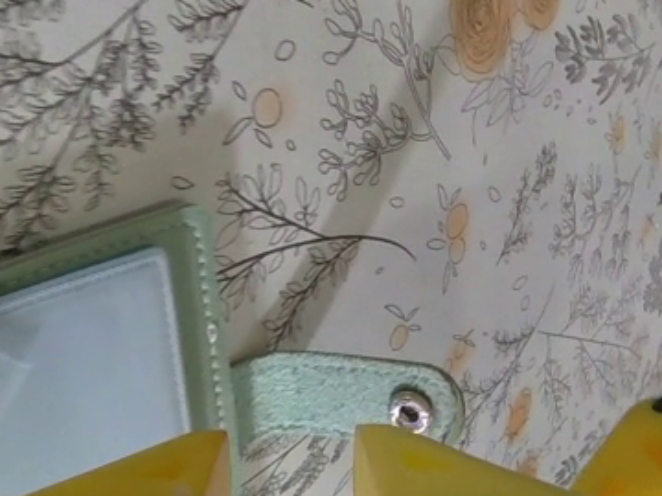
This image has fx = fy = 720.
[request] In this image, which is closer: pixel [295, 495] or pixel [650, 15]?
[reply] Pixel [295, 495] is in front.
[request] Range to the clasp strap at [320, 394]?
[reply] I'd say 0.170 m.
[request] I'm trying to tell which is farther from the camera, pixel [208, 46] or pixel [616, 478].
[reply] That would be pixel [208, 46].
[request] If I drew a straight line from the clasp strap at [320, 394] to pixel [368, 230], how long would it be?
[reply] 0.048 m or so.
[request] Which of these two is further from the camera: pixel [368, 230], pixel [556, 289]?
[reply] Pixel [556, 289] is more distant.
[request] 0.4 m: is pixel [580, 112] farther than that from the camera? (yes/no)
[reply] no
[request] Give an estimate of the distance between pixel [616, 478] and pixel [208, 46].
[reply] Around 0.107 m, point to point.
